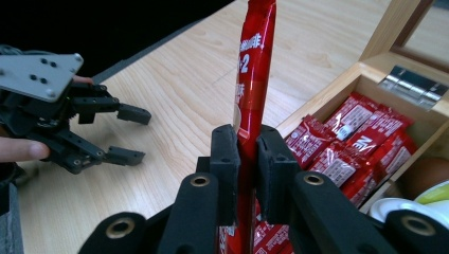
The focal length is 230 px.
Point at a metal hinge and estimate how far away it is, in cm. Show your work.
Location: (413, 85)
Opposite edges: (407, 100), (418, 74)
Apparent size = sqrt((418 - 407)^2 + (100 - 74)^2) = 28 px
Actual size ≈ 2.1 cm
Distance from the camera = focal length * actual size / apparent size = 230 * 2.1 / 28 = 17.2 cm
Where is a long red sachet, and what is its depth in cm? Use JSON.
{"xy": [253, 79], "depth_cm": 8.7}
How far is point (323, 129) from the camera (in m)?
0.169
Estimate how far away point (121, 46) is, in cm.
121.8
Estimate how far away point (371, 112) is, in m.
0.193
